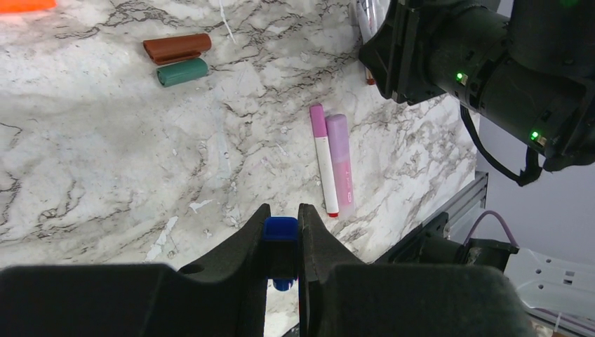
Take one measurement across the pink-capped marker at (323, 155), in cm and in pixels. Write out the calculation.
Real span: about 12.2 cm
Opposite edges: (315, 104), (333, 217)
Span in pixels = sqrt((333 - 315)^2 + (217 - 104)^2) = 114 px
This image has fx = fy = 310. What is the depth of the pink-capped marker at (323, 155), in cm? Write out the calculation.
Distance from the camera = focal length * real span / span in pixels = 310 * 12.2 / 114 = 33.2 cm
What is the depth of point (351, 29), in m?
0.31
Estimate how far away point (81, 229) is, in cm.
17.9
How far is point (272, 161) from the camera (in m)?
0.27
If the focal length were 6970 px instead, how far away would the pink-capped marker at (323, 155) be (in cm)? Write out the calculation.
Distance from the camera = focal length * real span / span in pixels = 6970 * 12.2 / 114 = 745.9 cm
